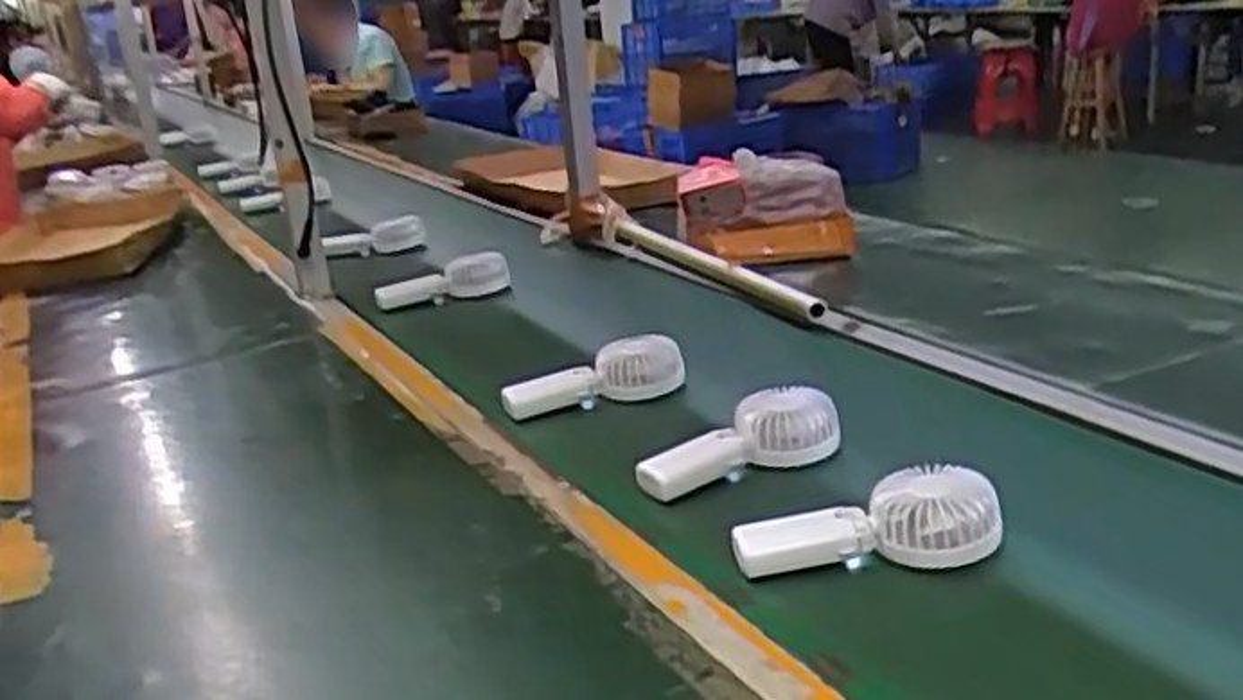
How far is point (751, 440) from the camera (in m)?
0.927
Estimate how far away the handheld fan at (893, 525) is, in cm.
78.8
